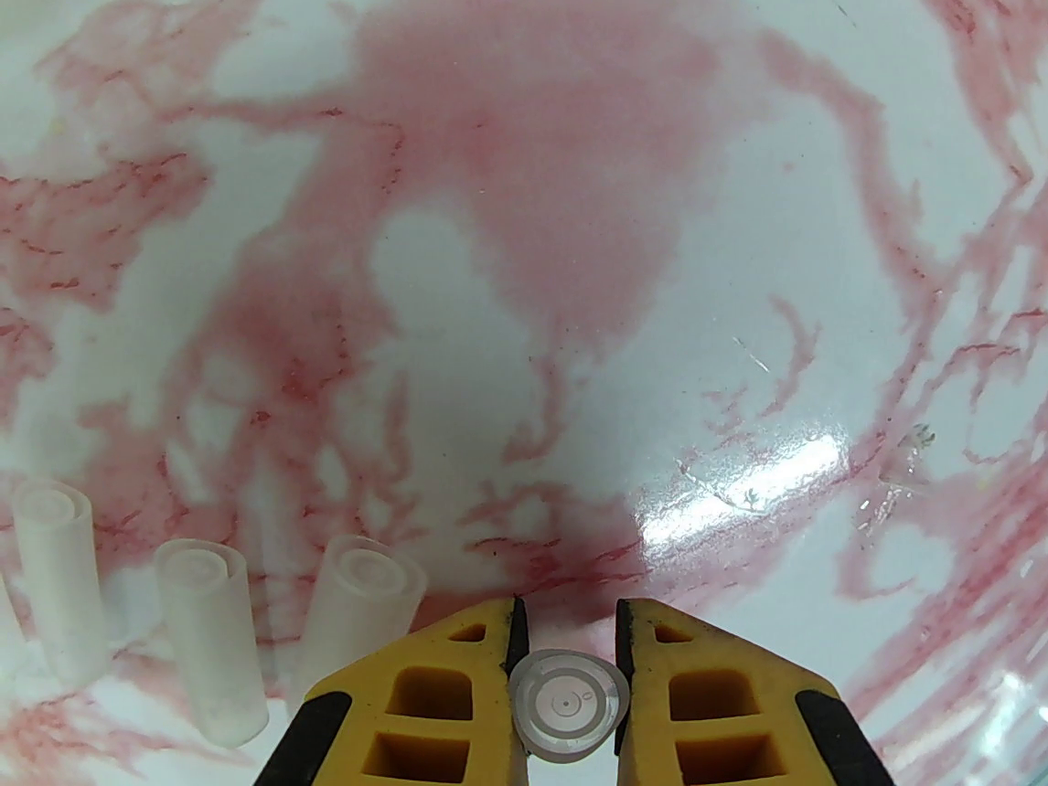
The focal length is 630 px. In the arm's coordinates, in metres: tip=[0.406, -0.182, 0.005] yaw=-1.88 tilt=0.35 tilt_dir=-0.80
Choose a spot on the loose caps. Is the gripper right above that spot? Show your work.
Loose caps: at (206, 646)
Where the gripper would land: (536, 607)
Error right in the image ≈ -0.060 m
Error up in the image ≈ -0.011 m
Image right, in the arm's axes = (cos(yaw), sin(yaw)) = (cos(-1.88), sin(-1.88)) = (-0.304, -0.953)
Image up, in the arm's axes = (-sin(yaw), cos(yaw)) = (0.953, -0.304)
Move = error right · image right + error up · image up = -0.060 · (-0.304, -0.953) + (-0.011) · (0.953, -0.304) = (0.008, 0.061) m
Target = tip + move = (0.406, -0.182) + (0.008, 0.061) = (0.414, -0.121) m
Length of the move = √(0.008² + 0.061²) = 0.062 m
Lined up (within 0.02 m)? 0.062 ≥ 0.02, so no
